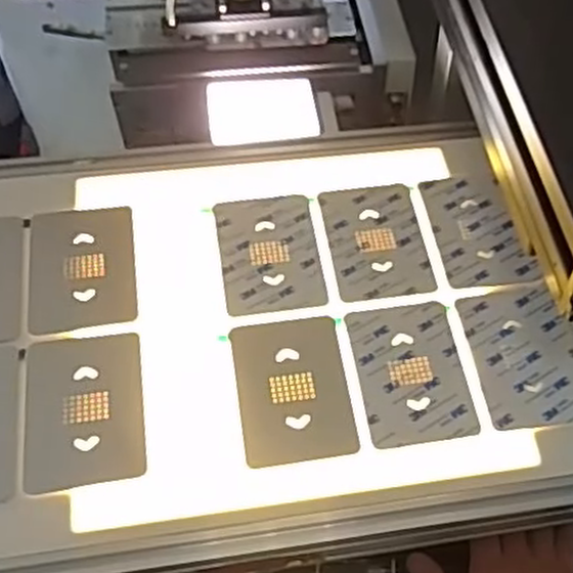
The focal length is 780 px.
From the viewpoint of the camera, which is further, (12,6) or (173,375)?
(12,6)

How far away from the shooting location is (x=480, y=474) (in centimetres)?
48.8

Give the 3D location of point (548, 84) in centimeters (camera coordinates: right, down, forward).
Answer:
(17.1, -13.0, 51.1)

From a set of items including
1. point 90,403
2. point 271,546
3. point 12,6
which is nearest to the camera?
point 271,546

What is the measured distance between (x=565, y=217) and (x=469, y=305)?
0.134m

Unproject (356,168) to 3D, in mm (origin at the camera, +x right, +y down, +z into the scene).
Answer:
(60, -96, 665)

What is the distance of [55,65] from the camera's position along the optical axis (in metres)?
1.122

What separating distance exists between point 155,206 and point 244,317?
129mm

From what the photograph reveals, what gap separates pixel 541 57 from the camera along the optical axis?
20.81 inches

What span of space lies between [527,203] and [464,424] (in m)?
0.152

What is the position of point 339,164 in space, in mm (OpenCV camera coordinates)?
(45, -100, 666)

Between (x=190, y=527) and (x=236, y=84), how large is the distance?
1.389ft

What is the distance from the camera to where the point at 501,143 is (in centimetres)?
55.8

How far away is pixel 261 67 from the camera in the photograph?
775 mm

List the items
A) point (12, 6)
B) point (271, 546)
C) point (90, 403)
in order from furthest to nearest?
point (12, 6)
point (90, 403)
point (271, 546)

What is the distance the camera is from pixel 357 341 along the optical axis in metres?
0.553

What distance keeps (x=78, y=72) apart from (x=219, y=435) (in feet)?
2.426

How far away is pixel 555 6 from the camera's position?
0.564 meters

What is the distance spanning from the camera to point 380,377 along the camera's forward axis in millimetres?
535

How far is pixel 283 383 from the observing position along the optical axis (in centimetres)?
53.5

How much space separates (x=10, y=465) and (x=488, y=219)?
0.392 m

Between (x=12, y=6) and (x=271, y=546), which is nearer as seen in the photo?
(x=271, y=546)
